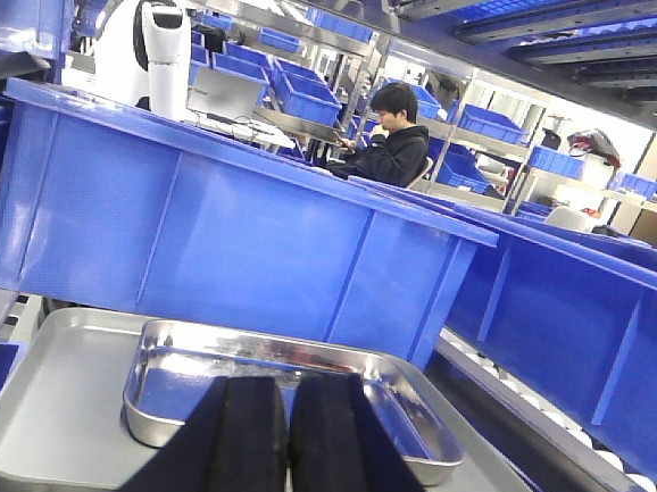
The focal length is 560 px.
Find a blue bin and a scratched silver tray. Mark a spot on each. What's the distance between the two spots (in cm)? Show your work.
Blue bin: pixel (132, 210), depth ≈ 48.7 cm
Scratched silver tray: pixel (181, 357), depth ≈ 45.5 cm
Difference in the image plane ≈ 13.0 cm
Depth difference = 48.7 − 45.5 = 3.2 cm
Straight-line distance = √(difference in the image plane² + depth difference²) = √(13.0² + 3.2²) = 13.4 cm
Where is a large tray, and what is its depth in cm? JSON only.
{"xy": [55, 443], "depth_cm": 32.3}
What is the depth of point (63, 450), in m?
0.32
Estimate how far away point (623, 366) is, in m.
0.57
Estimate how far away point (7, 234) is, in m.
0.48
